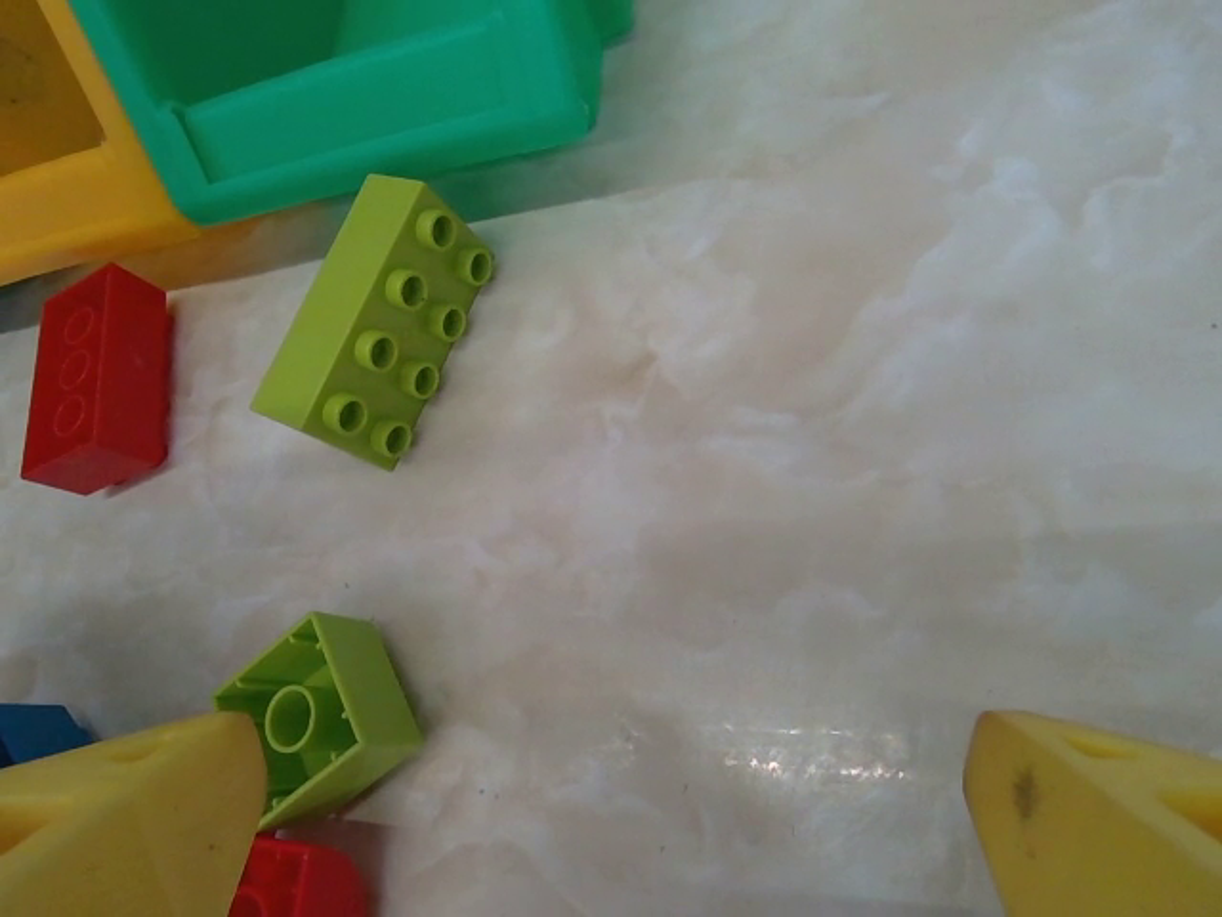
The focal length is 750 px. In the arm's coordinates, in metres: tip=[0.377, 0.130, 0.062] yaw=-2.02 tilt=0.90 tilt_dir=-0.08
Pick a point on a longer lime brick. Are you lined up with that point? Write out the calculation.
Longer lime brick: pixel (354, 373)
Going straight down, the gripper lands at: (731, 752)
Error right in the image ≈ -0.075 m
Error up in the image ≈ 0.080 m
Image right, in the arm's axes = (cos(yaw), sin(yaw)) = (cos(-2.02), sin(-2.02)) = (-0.434, -0.901)
Image up, in the arm's axes = (-sin(yaw), cos(yaw)) = (0.901, -0.434)
Move = error right · image right + error up · image up = -0.075 · (-0.434, -0.901) + 0.080 · (0.901, -0.434) = (0.105, 0.033) m
Target = tip + move = (0.377, 0.130) + (0.105, 0.033) = (0.482, 0.163) m
Length of the move = √(0.105² + 0.033²) = 0.110 m
Lined up (within 0.02 m)? 0.110 ≥ 0.02, so no
